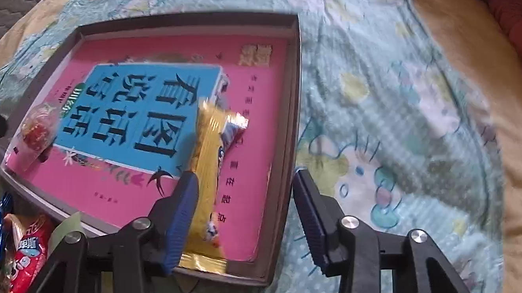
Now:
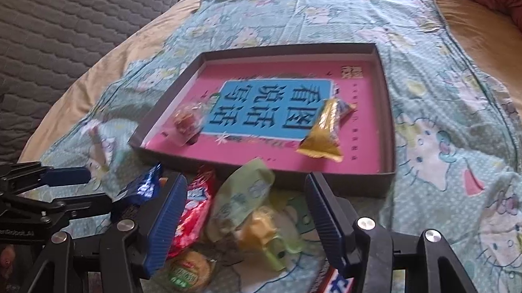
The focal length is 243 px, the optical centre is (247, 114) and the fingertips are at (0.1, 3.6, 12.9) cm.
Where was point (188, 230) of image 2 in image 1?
out of view
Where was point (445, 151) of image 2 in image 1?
[383, 201]
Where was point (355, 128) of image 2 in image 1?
[235, 161]
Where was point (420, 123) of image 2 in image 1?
[350, 153]
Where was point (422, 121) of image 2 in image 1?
[354, 151]
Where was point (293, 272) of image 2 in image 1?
out of view
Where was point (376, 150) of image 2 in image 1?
[258, 209]
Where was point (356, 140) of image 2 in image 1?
[232, 184]
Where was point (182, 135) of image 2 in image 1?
[31, 150]
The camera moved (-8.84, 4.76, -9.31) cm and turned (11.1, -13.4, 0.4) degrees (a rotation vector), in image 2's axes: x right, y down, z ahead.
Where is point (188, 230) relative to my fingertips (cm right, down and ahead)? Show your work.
Same point in image 1: out of view, so can't triangulate
Estimated depth ≈ 16.9 cm
Right of the camera ≈ -4.6 cm
Down from the camera ≈ 9.0 cm
Offset = (right, down, depth) - fingertips = (-4.6, 9.0, 16.9) - (0.1, 3.6, 12.9) = (-4.7, 5.4, 4.0) cm
Would closing now pinch that exact spot? no
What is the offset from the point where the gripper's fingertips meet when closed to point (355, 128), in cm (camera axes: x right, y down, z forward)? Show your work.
Same point in image 1: (235, 161)
Lens distortion: small
With the camera's turn undone = (235, 161) rotated by (-11.1, 13.4, -0.4) degrees = (294, 214)
Shift in y = 214 - 128 = 86 px
Pixels from centre = 214 - 114 = 100 px
Depth = (focal length * move down - pixels from centre * move ahead) / shift = (243 * 4.76 - 100 * (-9.31)) / 86 = (1156.68 - (-931)) / 86 = 2087.68 / 86 = 24.3 cm
Right of the camera ≈ 11.6 cm
Down from the camera ≈ 1.5 cm
Offset = (right, down, depth) - fingertips = (11.6, 1.5, 24.3) - (0.1, 3.6, 12.9) = (11.5, -2.1, 11.4) cm
Would closing now pinch that exact spot? no
